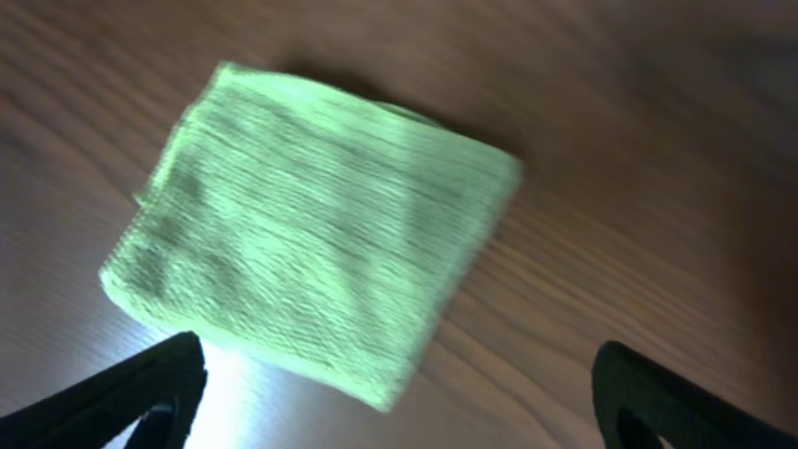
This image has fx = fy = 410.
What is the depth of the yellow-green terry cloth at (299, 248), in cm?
18.9
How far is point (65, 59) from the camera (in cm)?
21.6
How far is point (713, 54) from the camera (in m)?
0.224
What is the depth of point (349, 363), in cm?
19.0
